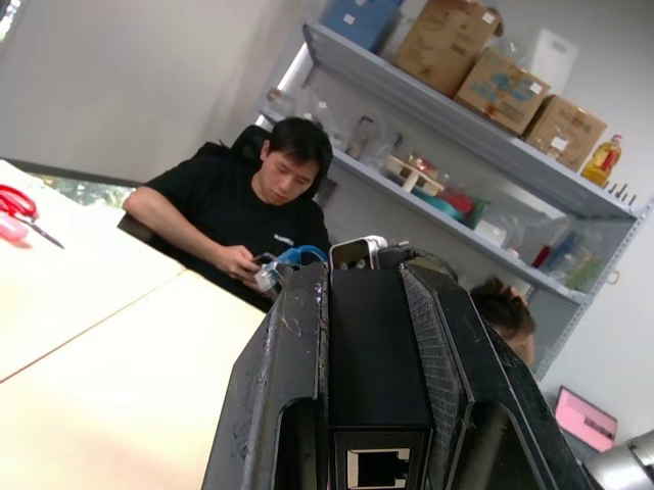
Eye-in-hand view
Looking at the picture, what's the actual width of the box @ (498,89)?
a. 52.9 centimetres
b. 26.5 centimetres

b

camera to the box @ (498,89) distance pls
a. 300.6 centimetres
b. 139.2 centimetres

b

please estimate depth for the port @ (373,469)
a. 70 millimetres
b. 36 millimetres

a

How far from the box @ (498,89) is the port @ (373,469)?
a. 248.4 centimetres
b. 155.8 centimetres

b

